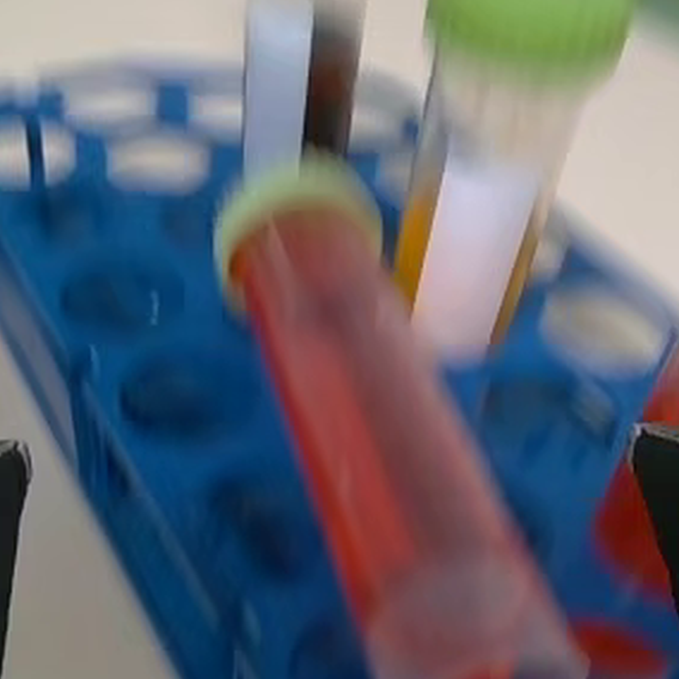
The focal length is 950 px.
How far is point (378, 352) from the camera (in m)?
0.161
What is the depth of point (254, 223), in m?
0.191
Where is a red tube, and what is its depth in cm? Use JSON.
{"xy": [476, 663], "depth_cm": 12.2}
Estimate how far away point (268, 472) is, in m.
0.172
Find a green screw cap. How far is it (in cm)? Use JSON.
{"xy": [539, 3], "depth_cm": 14.7}
